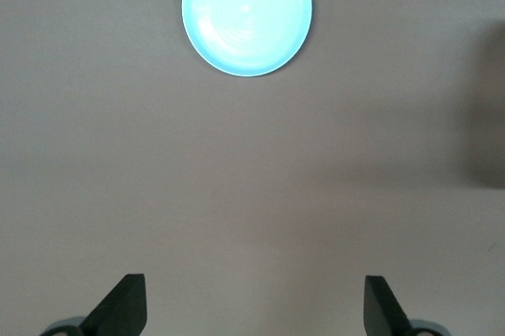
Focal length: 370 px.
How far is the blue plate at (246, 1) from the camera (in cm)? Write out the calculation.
Physical size ≈ 18.4 cm
Edges: (182, 7), (311, 7)
Size in the image = 311 - 182 = 129 px
Depth = focal length × physical size / size in the image = 370 × 18.4 / 129 = 52.8 cm
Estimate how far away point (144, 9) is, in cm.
54.5
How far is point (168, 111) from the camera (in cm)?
58.1
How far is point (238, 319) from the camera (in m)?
0.670
